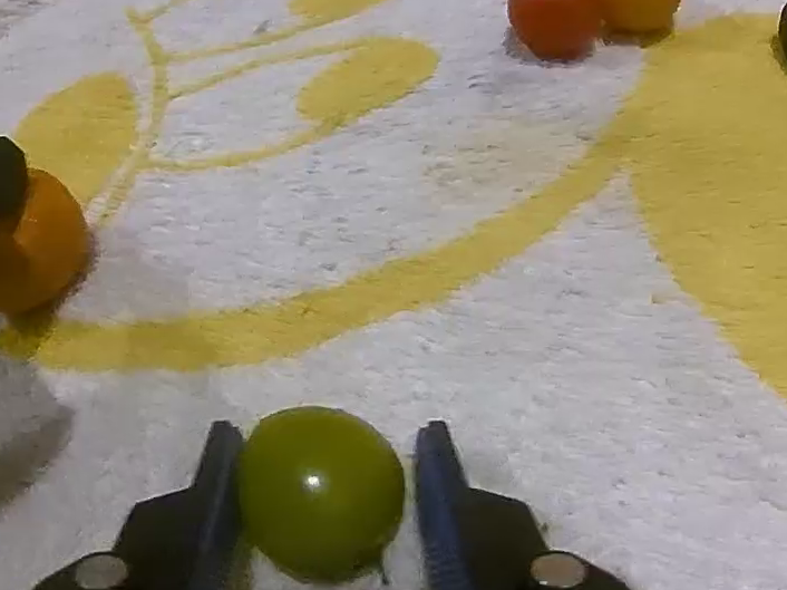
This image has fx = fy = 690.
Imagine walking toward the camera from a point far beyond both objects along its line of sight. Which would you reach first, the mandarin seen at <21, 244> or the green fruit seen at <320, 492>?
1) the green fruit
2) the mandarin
2
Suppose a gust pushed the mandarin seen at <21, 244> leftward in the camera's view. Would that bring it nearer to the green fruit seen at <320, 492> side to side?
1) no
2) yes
1
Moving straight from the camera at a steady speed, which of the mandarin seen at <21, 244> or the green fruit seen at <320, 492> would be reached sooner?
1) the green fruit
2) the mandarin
1
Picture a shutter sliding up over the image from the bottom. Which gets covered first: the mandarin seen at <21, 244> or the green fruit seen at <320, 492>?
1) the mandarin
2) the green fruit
2
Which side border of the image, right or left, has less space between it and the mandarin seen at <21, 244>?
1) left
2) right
1
